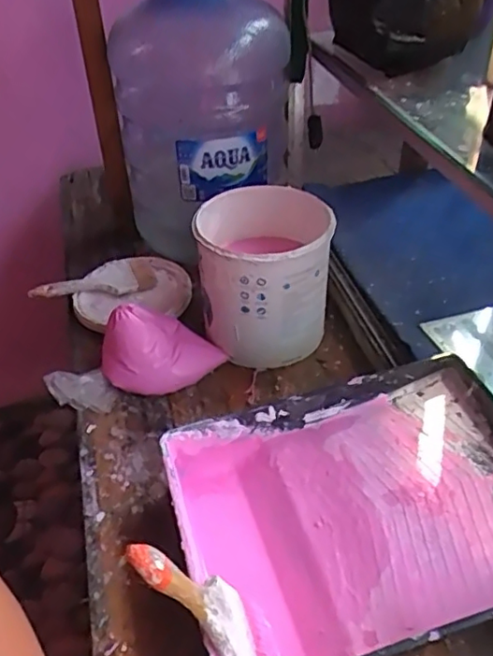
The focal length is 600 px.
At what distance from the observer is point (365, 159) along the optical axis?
4.064ft

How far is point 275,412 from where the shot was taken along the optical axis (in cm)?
66.2

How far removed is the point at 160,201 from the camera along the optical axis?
3.140 feet

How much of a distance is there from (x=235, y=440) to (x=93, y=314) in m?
0.356

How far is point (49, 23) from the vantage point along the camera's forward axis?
3.685 feet

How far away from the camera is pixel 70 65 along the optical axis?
3.777 feet

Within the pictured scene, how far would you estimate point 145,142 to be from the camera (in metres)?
0.899

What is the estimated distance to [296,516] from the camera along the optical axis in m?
0.608

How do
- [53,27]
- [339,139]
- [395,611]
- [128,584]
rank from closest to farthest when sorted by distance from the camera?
[395,611] → [128,584] → [339,139] → [53,27]

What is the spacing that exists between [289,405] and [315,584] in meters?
0.189

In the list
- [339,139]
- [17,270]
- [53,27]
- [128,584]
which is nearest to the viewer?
[128,584]

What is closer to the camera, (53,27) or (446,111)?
(446,111)

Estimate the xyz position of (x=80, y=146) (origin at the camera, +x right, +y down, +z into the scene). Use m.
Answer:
(-0.343, -0.377, 1.241)

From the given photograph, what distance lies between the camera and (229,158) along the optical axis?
882 mm

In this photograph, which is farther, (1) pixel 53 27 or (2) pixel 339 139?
(1) pixel 53 27

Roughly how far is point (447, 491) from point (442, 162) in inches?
13.06

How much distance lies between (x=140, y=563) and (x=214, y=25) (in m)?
0.664

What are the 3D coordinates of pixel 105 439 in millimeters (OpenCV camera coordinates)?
(-176, 139, 740)

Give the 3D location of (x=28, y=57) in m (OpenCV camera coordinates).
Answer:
(-0.434, -0.539, 1.192)

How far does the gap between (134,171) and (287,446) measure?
0.532 m

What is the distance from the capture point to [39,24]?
113.2 centimetres

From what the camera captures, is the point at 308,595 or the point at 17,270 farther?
the point at 17,270

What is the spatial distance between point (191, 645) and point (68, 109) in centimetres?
103.5
